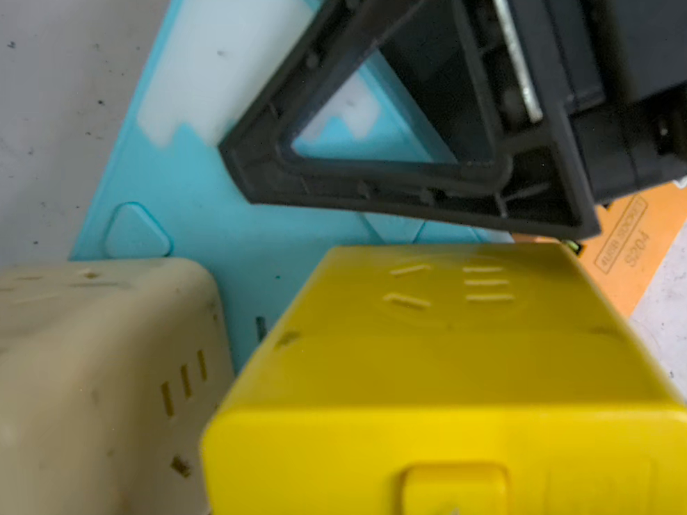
Prompt: Can you measure pixel (461, 335) to pixel (324, 163) in millimetres? Answer in JSON.
Response: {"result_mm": 55}

Prompt: How far apart are pixel (366, 141) and pixel (92, 440) in real space, point to point in millimetres? Answer in JSON.
Response: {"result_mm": 73}

Prompt: I want to know how far pixel (461, 335) is from the camera. (in millimetres) Answer in JSON.
Response: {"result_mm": 68}

Prompt: How far is pixel (233, 96) from me, looking through this camera in millimetres? Answer in JSON.
Response: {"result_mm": 116}

Prompt: How far does the camera sit from pixel (468, 411) in millimetres? Answer in JSON.
Response: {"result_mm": 53}

Prompt: What distance separates pixel (324, 163) from the camera in millimetres? Answer in JSON.
Response: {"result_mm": 108}

Prompt: Distance, pixel (554, 89) to pixel (468, 411) in millimetres? Answer in JSON.
Response: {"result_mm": 49}

Prompt: Compared with pixel (554, 89), is pixel (366, 141) farther from the camera? Answer in JSON.
Response: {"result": true}

